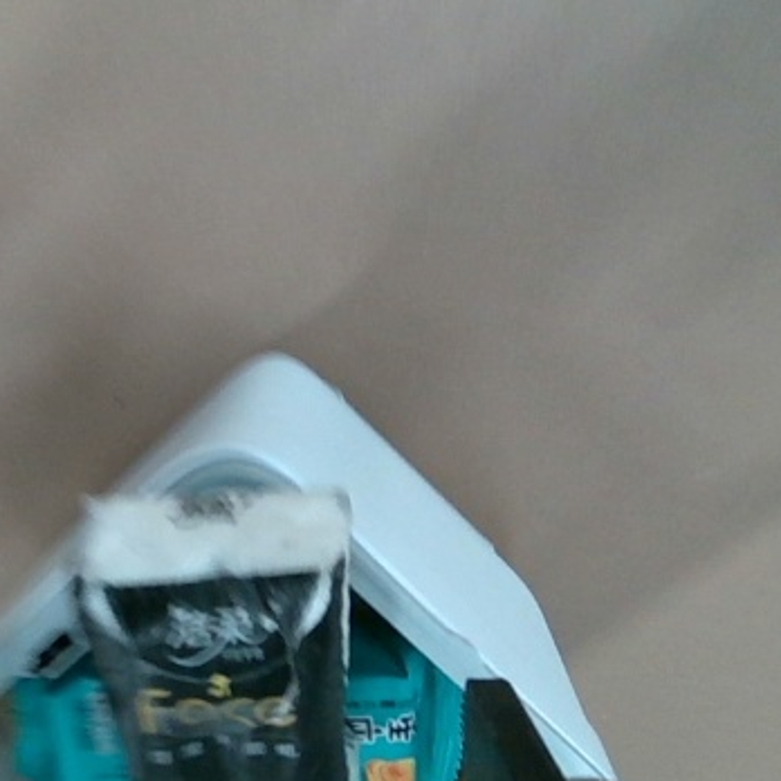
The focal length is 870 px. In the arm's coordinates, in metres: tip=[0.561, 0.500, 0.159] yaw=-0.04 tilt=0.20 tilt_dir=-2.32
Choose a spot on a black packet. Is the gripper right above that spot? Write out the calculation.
Black packet: pixel (212, 600)
Spot straight below the gripper: (213, 694)
Offset right in the image ≈ 0.001 m
Offset up in the image ≈ 0.021 m
Image right, in the arm's axes = (cos(yaw), sin(yaw)) = (cos(-0.04), sin(-0.04)) = (0.999, -0.040)
Image up, in the arm's axes = (-sin(yaw), cos(yaw)) = (0.040, 0.999)
Move = offset right * image right + offset up * image up = 0.001 * (0.999, -0.040) + 0.021 * (0.040, 0.999) = (0.002, 0.021) m
Target = tip + move = (0.561, 0.500) + (0.002, 0.021) = (0.563, 0.521) m
Distance to move = sqrt(0.002^2 + 0.021^2) = 0.021 m
Lined up (within 0.02 m)? 0.021 >= 0.02, so no
